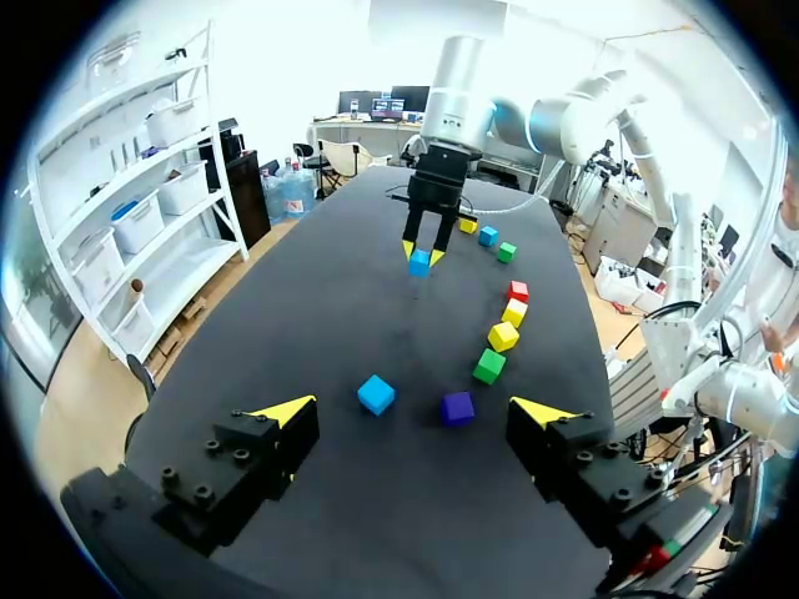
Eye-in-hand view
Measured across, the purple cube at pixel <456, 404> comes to 37 millimeters.
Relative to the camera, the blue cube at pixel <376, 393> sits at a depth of 281 millimeters.
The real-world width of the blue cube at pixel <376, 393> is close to 37 millimeters.
